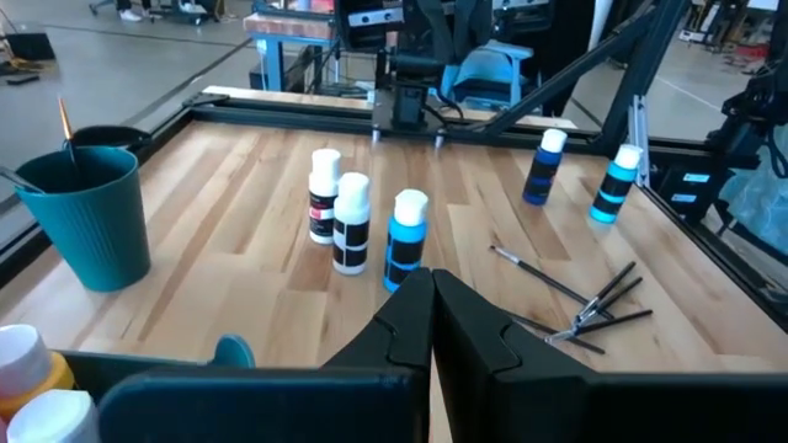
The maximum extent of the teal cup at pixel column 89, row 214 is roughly 10 cm.
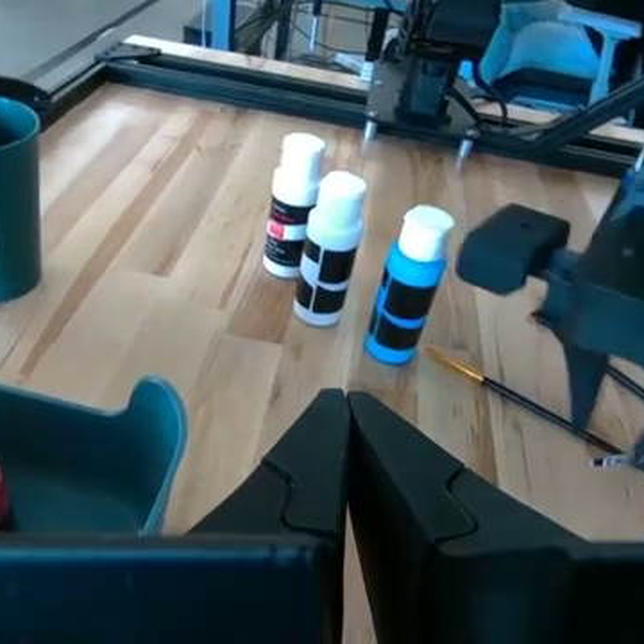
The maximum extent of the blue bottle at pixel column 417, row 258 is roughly 10 cm.
